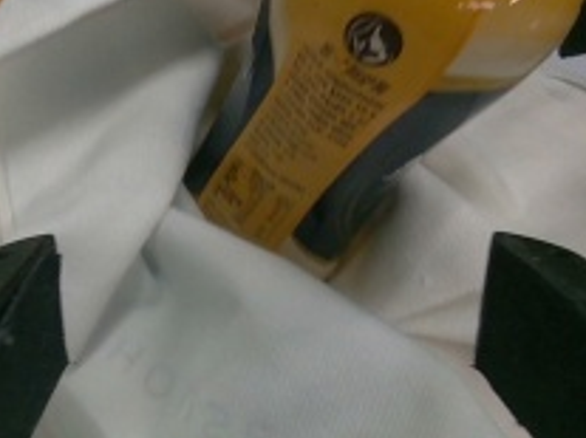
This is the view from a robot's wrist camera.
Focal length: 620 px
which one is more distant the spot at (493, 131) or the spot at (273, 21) spot at (493, 131)
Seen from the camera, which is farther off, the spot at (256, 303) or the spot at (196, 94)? spot at (196, 94)
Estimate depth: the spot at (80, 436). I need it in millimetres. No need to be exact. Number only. 139
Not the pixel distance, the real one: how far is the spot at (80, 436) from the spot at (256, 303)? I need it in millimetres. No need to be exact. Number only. 52
